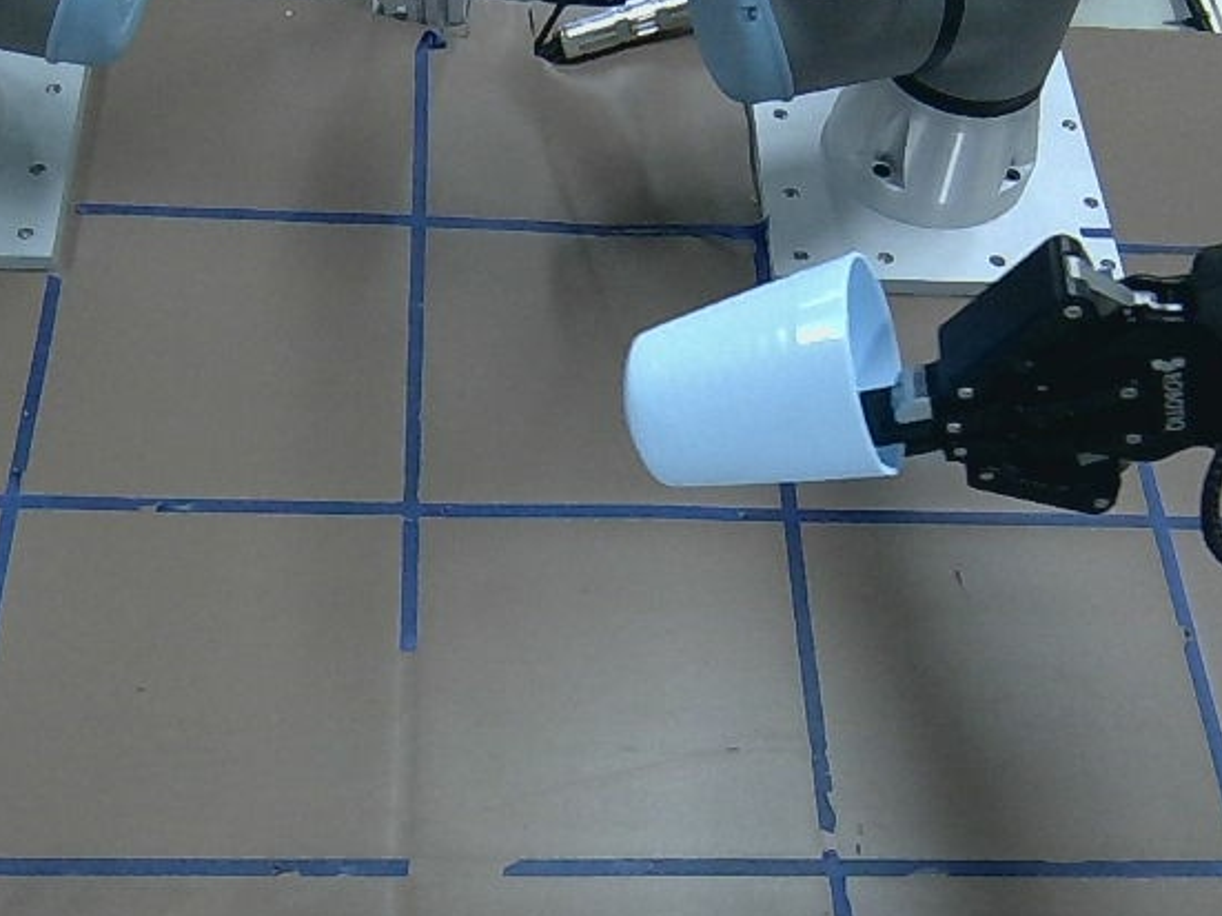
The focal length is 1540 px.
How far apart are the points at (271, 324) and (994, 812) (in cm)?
56.0
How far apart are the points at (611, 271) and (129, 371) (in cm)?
33.7
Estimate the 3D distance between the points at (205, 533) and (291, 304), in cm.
19.0
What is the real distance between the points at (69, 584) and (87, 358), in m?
0.177
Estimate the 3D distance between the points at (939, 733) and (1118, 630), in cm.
14.1
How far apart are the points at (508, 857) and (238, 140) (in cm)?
59.1
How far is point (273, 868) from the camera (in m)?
0.852
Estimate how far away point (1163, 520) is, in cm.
99.0
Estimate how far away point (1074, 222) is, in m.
1.102
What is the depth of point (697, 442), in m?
0.530
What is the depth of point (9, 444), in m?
0.985
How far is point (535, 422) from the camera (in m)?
1.009
